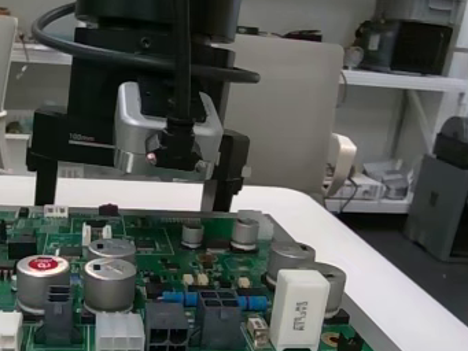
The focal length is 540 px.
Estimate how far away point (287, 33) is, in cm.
300.4
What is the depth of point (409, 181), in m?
2.948
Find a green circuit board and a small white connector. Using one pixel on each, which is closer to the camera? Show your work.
Green circuit board: at (159, 248), depth: about 24.6 cm
Small white connector: at (115, 337), depth: about 16.0 cm
Comparison: 16.0 < 24.6
Closer to the camera: small white connector
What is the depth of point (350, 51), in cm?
299.2
